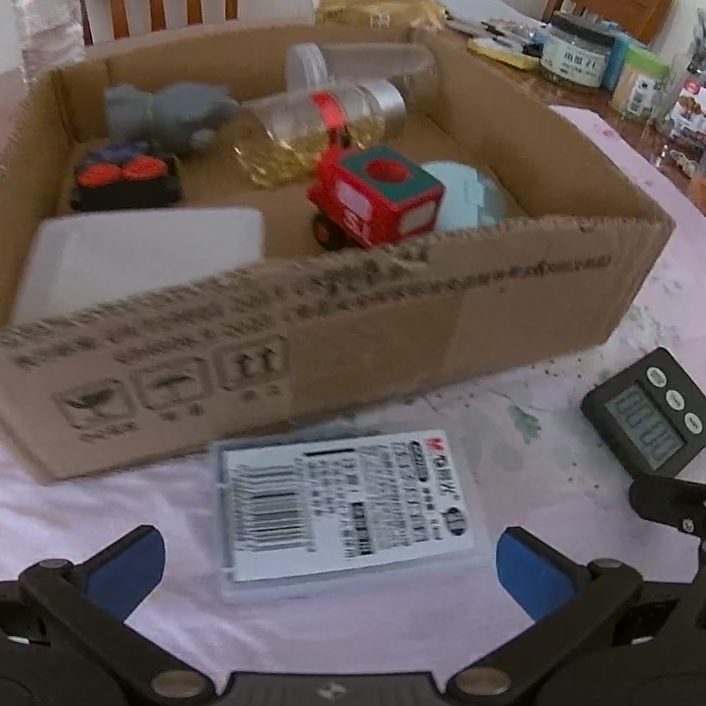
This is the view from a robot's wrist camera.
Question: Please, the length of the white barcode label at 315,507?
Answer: My estimate is 0.077 metres.

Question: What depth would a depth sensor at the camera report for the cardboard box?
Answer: About 0.145 metres.

